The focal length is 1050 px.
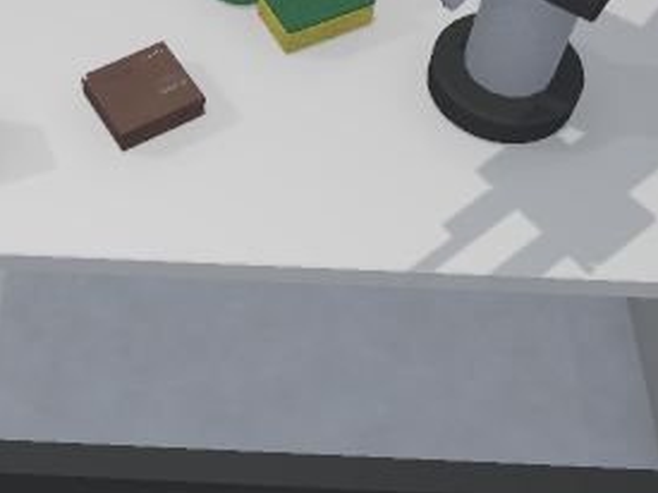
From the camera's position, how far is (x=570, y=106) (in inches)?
37.40

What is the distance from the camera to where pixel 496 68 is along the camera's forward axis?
0.92m

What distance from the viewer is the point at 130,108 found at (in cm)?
90.6

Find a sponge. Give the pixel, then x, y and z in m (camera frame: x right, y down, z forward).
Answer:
[314,5], at (-0.014, -0.226, 0.980)

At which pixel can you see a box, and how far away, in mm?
[142, 96], 914 mm

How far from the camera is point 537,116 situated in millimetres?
937

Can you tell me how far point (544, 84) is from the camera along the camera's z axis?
3.108 ft

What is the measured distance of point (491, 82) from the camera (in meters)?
0.94

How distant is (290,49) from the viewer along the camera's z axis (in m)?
0.98
